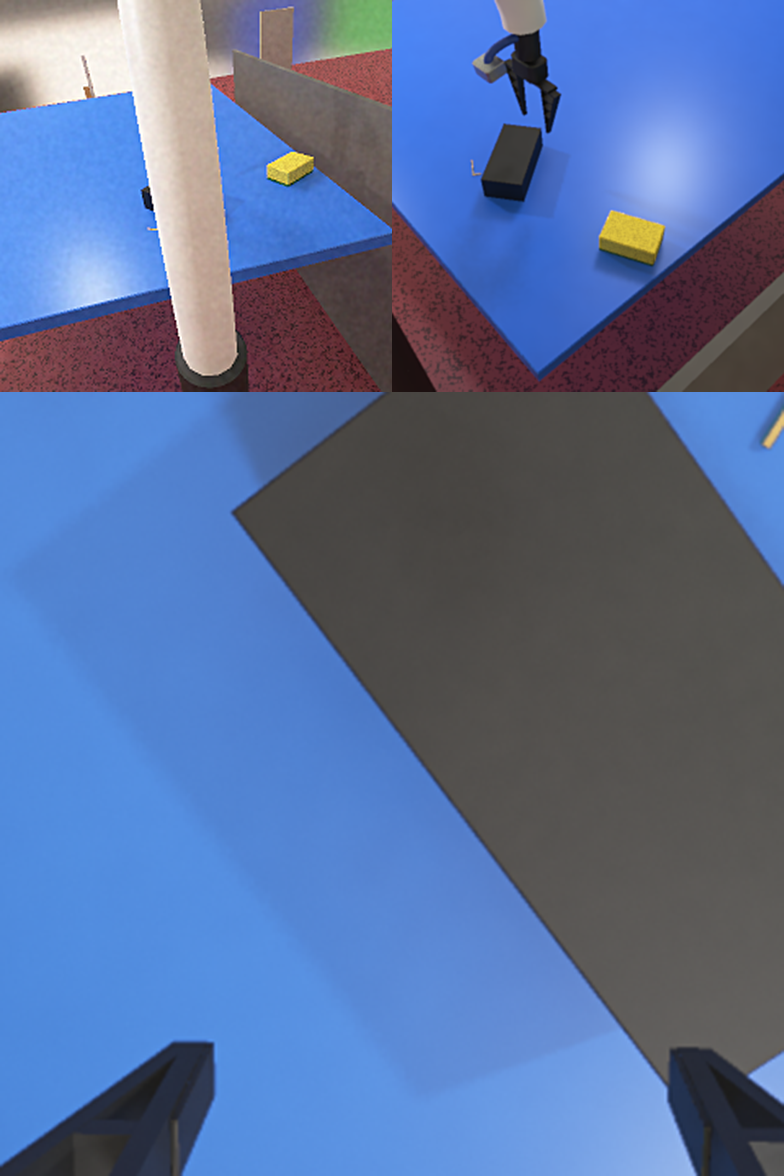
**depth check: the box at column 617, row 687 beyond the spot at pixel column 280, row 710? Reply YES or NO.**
NO

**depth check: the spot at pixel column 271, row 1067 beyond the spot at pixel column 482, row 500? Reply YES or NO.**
YES

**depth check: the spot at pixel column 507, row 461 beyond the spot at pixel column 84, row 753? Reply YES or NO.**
NO

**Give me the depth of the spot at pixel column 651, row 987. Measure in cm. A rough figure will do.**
22 cm

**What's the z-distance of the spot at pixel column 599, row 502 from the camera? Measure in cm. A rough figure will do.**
20 cm

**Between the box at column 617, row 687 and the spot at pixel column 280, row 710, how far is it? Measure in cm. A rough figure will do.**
9 cm

